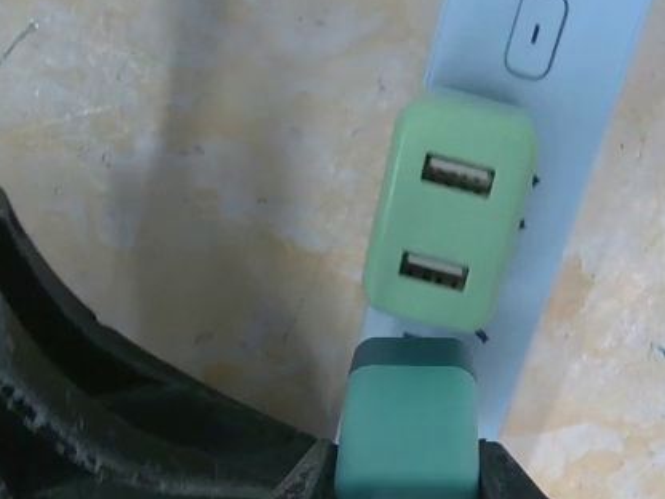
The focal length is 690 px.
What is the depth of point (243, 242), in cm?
20.5
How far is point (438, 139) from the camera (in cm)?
11.8
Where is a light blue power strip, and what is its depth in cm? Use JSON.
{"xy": [541, 21], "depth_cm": 15.0}
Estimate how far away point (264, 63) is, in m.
0.185
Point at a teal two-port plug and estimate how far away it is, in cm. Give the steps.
Position in the image: (408, 416)
Edges: (336, 478), (478, 478)
Size in the image = 478 − 336 = 142 px
Physical size ≈ 2.4 cm
Distance from the camera = focal length × physical size ÷ size in the image = 690 × 2.4 ÷ 142 = 11.7 cm
